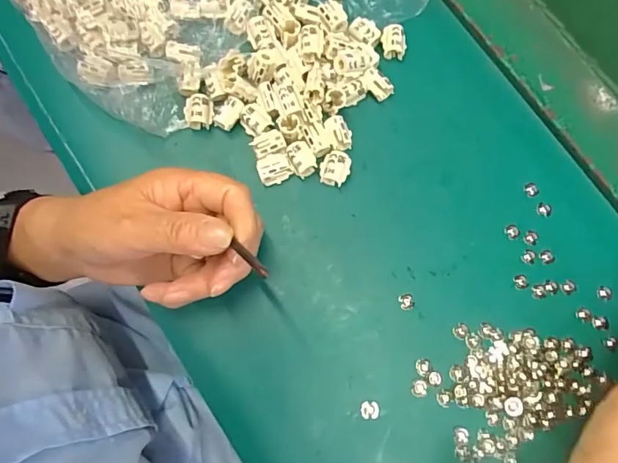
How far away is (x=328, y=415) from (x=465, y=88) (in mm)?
251

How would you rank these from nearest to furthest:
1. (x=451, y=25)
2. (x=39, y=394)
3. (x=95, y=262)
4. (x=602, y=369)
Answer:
(x=39, y=394), (x=95, y=262), (x=602, y=369), (x=451, y=25)

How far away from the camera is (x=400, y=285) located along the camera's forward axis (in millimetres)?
321

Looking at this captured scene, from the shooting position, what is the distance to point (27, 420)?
0.777 feet

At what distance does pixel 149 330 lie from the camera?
0.470 meters

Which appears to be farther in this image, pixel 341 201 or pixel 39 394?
pixel 341 201

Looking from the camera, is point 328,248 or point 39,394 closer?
point 39,394

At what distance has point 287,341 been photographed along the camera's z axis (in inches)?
12.41

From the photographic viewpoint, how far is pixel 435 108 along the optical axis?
35.0cm

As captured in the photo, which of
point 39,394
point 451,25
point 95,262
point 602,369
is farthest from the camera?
point 451,25

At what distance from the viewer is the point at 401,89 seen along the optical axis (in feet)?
1.162

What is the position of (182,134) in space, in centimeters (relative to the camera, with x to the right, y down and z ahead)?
(-9.0, -6.9, 34.1)

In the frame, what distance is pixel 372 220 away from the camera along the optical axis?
13.00 inches

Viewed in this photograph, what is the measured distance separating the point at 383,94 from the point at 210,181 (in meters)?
0.149

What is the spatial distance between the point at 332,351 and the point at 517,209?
16.4 cm

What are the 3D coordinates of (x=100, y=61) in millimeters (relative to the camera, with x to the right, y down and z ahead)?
(-146, -120, 338)

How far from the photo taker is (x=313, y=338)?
0.315 metres

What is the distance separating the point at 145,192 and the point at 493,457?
0.266 meters

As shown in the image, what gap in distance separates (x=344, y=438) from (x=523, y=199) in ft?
0.669

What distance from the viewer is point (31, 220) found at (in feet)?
0.968

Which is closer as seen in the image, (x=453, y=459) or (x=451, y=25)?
(x=453, y=459)

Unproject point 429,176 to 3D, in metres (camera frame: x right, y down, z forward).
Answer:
(0.086, -0.039, 0.338)

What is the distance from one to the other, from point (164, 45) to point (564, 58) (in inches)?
11.55
